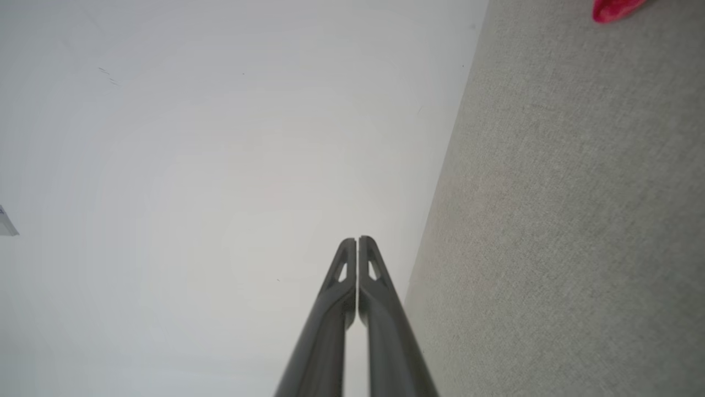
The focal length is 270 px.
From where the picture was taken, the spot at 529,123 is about 21.0 cm away.
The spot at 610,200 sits 14.1 cm from the camera.
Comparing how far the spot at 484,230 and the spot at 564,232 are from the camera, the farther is the spot at 484,230.
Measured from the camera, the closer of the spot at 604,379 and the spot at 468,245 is the spot at 604,379.
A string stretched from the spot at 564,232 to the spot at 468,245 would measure 12.7 cm.
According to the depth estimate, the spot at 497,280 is 23.5 cm from the camera.
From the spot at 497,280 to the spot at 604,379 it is 10.0 cm.
